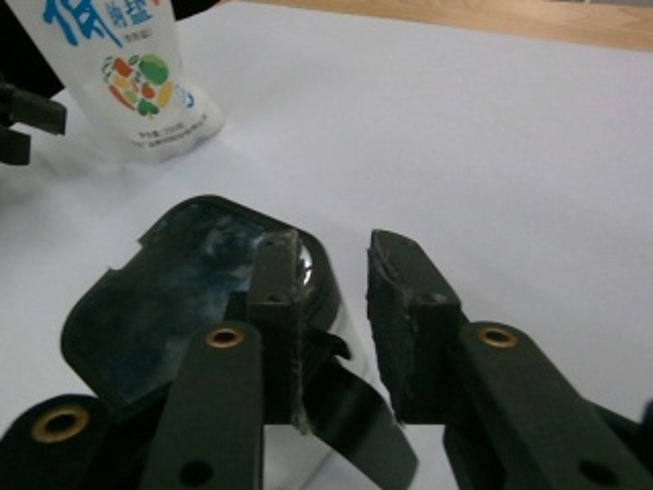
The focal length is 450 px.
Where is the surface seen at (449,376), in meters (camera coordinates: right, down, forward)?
(0.021, 0.022, 0.076)

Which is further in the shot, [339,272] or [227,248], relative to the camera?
[339,272]

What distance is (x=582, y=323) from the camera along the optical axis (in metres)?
0.19

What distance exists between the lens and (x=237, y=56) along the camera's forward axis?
41.6cm

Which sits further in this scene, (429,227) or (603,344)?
(429,227)

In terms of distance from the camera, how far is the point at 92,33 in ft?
0.86

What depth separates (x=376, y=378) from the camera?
0.638ft

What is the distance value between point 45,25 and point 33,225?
0.486 feet

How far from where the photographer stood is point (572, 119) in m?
0.26

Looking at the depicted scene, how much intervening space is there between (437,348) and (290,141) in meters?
0.26

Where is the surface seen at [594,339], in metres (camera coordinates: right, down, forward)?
(0.107, 0.038, 0.183)

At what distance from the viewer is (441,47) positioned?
340 millimetres

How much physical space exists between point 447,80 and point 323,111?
8.9 centimetres

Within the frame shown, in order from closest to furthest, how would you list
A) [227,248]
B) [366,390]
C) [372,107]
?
[366,390] < [227,248] < [372,107]

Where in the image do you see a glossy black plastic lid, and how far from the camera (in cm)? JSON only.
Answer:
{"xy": [194, 284], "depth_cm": 13.7}

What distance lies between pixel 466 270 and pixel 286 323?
158mm

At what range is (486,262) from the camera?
21.6cm

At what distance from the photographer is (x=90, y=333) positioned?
5.31 inches
